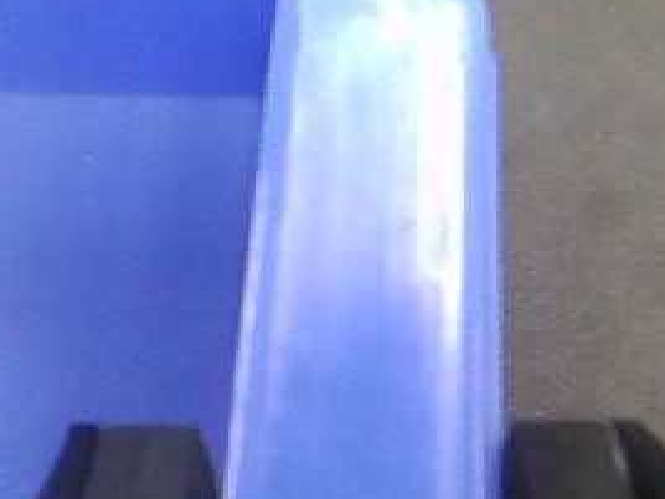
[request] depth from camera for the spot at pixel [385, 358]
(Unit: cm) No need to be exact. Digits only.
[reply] 11
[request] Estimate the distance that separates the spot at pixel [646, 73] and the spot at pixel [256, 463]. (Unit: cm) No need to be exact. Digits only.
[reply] 34
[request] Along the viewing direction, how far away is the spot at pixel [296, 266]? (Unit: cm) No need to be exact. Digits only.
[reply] 12
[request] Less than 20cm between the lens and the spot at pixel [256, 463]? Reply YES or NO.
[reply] YES
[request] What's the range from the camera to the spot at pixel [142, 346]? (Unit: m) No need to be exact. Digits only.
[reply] 0.30
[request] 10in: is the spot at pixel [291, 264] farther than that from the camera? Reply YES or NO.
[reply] NO
